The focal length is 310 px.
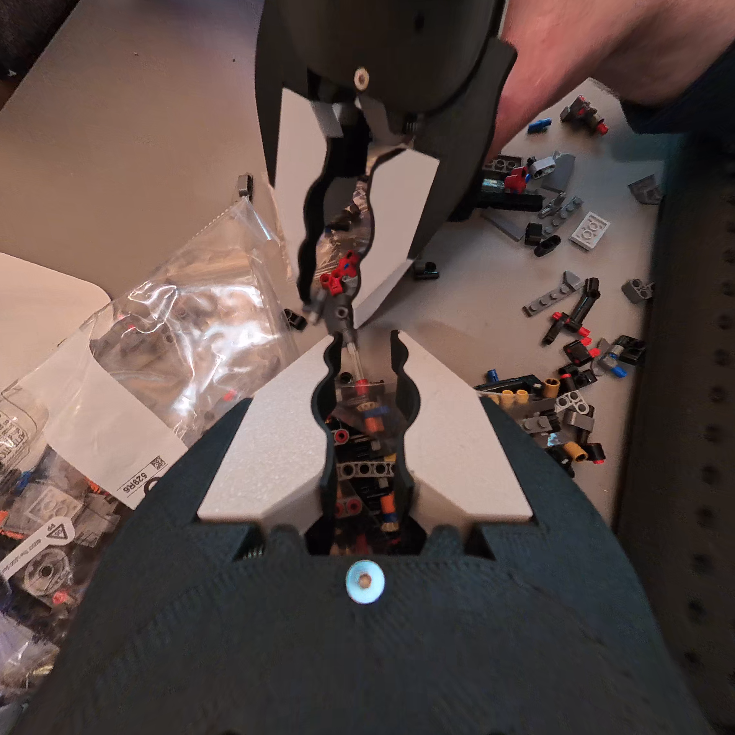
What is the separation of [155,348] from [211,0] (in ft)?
1.053

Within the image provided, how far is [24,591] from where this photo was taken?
0.150 m

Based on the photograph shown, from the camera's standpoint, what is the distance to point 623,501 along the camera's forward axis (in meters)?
0.168

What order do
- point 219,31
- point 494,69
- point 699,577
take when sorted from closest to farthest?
point 494,69 < point 699,577 < point 219,31

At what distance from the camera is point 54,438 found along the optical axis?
0.147 meters

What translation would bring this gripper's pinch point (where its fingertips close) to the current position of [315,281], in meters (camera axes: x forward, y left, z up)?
(0.058, 0.036, 0.043)

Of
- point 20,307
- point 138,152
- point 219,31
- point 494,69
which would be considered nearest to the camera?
point 494,69

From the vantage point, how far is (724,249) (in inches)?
7.22

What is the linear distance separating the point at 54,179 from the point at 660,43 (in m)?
0.377

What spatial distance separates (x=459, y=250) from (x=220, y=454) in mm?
198

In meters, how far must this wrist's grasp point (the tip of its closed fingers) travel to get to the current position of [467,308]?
0.088

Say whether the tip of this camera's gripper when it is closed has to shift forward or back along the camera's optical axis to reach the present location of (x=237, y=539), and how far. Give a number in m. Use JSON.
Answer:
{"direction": "back", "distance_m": 0.093}

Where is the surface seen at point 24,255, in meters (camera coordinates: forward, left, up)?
(0.217, 0.241, 0.079)

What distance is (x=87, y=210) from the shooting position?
0.736ft

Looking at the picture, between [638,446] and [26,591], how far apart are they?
0.324 metres

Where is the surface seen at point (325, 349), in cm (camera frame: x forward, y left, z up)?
(11.7, 1.6, 0.7)

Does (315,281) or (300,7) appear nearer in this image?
(300,7)

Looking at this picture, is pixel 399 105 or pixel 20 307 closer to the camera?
pixel 399 105

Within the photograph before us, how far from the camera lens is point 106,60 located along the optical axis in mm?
255

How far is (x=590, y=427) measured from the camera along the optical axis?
18.0cm

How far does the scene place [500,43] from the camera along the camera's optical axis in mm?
91

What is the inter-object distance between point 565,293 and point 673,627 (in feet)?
0.590

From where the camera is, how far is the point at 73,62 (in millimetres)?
255

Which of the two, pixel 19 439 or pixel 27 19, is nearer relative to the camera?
pixel 19 439

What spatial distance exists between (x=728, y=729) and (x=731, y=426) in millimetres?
135

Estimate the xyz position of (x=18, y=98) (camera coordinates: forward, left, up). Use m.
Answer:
(0.248, 0.280, 0.216)

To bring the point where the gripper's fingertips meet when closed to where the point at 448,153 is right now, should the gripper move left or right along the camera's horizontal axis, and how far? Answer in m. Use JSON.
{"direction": "right", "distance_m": 0.029}
